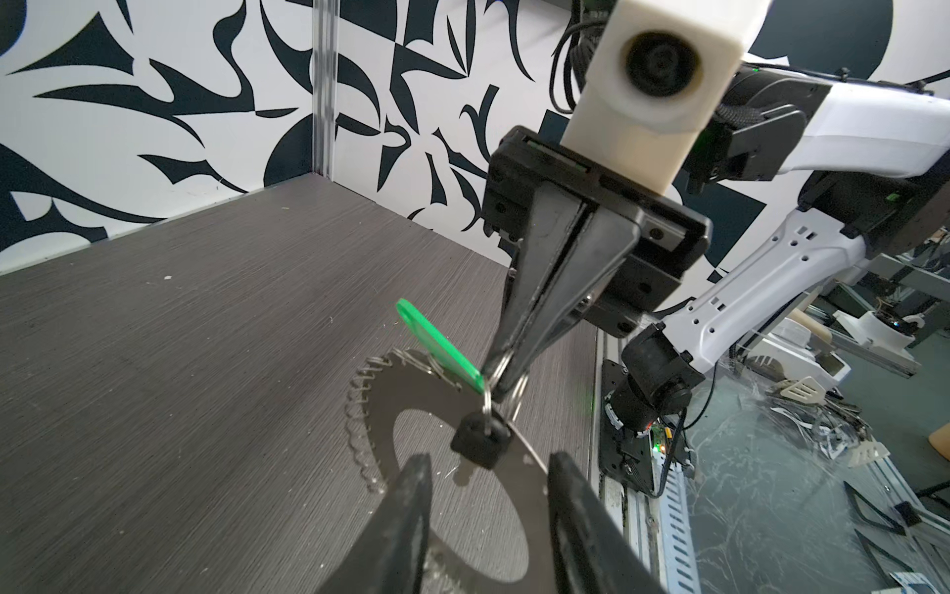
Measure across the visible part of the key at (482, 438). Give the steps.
Physical span ≈ 1.8 cm
Endpoints: (459, 426), (506, 450)
Span in pixels = √((506 - 459)² + (450 - 426)²) = 53 px
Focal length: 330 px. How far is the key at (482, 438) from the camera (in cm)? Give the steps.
Depth = focal length × physical span / span in pixels = 330 × 1.8 / 53 = 11.2 cm
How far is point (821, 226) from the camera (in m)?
0.343
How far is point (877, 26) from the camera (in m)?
0.458
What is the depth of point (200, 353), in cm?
37.6
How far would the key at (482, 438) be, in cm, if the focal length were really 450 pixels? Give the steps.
Depth = focal length × physical span / span in pixels = 450 × 1.8 / 53 = 15.3 cm
